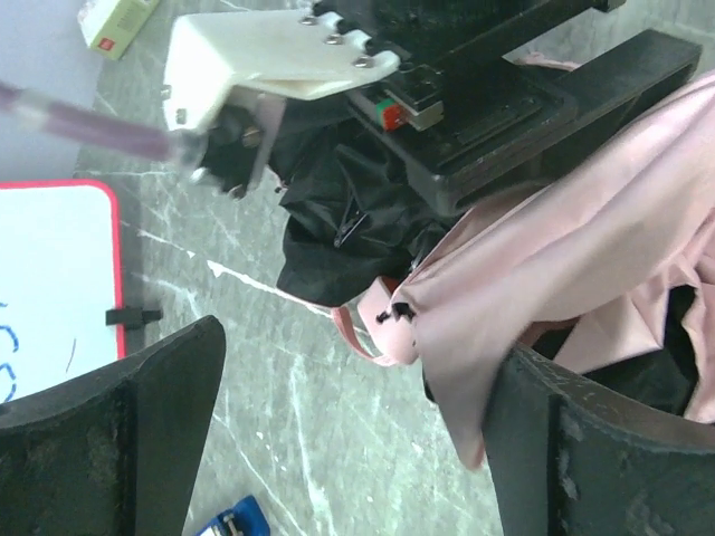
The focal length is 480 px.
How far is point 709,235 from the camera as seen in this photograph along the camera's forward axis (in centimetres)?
20.0

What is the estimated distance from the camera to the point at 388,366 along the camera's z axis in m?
0.293

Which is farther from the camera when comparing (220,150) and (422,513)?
(422,513)

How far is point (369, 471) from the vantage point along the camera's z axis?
292 mm

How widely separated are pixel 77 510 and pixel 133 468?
0.018 metres

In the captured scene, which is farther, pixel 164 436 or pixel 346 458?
pixel 346 458

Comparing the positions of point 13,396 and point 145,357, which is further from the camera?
point 13,396

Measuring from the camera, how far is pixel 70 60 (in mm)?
526

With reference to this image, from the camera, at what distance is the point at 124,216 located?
1.586ft

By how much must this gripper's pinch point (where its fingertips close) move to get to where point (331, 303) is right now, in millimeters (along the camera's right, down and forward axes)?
(-12, 2, 128)

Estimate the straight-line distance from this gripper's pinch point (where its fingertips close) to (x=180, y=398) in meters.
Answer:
0.053

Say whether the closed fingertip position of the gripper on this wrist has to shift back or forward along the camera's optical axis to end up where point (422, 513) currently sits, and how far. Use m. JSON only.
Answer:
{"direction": "forward", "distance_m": 0.120}

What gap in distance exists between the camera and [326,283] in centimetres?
27.4

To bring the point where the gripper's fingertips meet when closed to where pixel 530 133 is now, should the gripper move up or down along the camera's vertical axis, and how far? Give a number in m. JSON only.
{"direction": "up", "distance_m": 0.056}

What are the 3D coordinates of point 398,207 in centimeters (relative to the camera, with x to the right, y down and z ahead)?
(1.8, -2.6, 20.8)

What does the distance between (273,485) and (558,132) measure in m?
0.297

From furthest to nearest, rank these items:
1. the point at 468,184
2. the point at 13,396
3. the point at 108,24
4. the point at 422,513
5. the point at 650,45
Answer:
the point at 108,24
the point at 13,396
the point at 422,513
the point at 650,45
the point at 468,184

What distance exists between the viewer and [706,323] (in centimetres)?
18.2

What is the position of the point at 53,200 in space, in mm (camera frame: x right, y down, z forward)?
(-267, -59, 425)

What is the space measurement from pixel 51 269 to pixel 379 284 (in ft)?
1.011

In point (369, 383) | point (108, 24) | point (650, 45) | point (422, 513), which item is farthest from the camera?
point (108, 24)

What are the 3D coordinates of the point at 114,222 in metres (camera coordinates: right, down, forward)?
(-0.217, -0.041, 0.434)

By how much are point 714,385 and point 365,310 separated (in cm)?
16.9

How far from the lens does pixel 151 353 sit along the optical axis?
0.363 feet

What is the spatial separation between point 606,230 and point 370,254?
0.152 m

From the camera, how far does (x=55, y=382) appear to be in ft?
1.295

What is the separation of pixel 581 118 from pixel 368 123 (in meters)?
0.064
